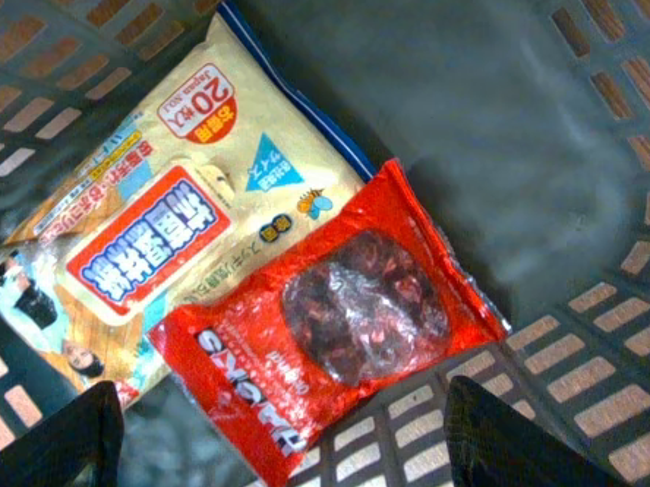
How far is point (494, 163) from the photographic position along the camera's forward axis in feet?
0.86

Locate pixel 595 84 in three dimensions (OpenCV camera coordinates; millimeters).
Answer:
(128, -76, 235)

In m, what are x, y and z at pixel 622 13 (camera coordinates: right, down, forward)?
(0.117, -0.091, 0.195)

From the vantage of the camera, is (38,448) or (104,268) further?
(104,268)

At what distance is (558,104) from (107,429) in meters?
0.25

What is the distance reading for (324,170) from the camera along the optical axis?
9.82 inches

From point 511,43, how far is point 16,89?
0.790 ft

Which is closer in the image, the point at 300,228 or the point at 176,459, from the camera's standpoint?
the point at 300,228

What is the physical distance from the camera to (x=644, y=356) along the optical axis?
195 millimetres

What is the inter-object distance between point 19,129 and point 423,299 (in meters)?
0.22

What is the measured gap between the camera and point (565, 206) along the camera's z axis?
0.26m

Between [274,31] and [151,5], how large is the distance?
6.9cm

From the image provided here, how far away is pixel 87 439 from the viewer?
0.252ft

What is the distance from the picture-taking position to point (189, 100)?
0.780 ft

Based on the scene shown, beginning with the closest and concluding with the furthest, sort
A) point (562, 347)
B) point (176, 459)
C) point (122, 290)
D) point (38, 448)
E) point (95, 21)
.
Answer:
point (38, 448)
point (95, 21)
point (562, 347)
point (122, 290)
point (176, 459)

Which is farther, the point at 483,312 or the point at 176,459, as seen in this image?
the point at 176,459

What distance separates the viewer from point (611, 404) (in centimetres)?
18.6

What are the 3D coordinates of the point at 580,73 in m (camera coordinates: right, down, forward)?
(0.124, -0.083, 0.240)

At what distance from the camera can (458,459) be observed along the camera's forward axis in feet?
0.30

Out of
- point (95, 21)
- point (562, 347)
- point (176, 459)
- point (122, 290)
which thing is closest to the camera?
point (95, 21)

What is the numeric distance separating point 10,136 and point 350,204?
0.18m

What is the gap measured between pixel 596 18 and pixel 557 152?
0.228 feet

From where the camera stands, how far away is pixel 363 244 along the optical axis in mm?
249
